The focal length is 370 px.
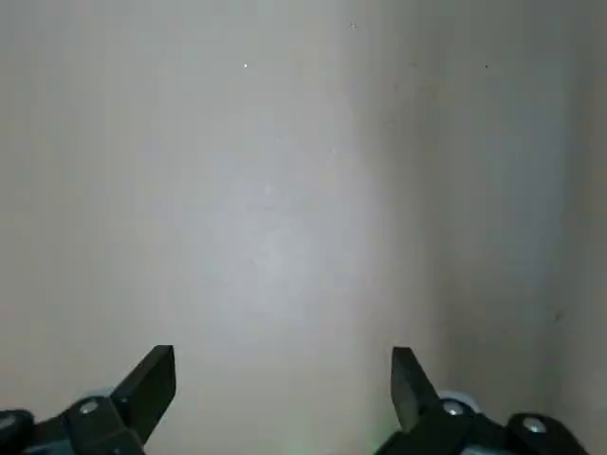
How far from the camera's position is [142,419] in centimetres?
11.9

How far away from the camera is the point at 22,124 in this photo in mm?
560

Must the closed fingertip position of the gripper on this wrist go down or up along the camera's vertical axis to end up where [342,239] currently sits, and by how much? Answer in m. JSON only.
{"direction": "up", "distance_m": 0.041}

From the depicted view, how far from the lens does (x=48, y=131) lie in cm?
56.0

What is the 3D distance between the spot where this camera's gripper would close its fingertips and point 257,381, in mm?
527

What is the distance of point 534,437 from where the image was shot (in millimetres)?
85

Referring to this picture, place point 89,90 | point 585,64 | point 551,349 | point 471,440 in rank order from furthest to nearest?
point 551,349, point 89,90, point 585,64, point 471,440

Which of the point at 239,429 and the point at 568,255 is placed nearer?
the point at 568,255

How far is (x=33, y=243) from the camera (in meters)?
0.604

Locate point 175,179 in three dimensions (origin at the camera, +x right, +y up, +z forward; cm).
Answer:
(-19.8, 8.2, 56.4)

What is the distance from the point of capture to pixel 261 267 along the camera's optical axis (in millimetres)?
587

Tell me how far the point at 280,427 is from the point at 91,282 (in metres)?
0.413

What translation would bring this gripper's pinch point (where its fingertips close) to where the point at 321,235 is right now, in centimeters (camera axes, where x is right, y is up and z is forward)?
(3.4, 4.6, 41.3)

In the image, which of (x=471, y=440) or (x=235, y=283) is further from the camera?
(x=235, y=283)

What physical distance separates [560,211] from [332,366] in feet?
1.393

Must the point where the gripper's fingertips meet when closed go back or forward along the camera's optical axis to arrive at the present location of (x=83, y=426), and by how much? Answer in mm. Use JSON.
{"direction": "back", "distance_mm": 66}

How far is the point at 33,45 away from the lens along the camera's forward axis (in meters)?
0.532

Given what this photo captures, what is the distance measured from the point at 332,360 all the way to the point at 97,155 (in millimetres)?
498

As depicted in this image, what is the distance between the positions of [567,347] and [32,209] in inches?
34.99

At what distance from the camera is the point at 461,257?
56.1 cm

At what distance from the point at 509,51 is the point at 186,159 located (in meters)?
0.480

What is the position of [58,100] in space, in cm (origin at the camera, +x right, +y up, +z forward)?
(-37.1, 19.9, 54.8)

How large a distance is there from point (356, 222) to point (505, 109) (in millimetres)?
262

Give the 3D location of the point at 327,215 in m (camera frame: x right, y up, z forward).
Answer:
(0.034, 0.026, 0.561)

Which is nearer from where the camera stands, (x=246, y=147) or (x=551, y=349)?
(x=246, y=147)

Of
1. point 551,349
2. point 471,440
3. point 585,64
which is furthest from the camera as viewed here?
point 551,349

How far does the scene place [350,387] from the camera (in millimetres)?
625
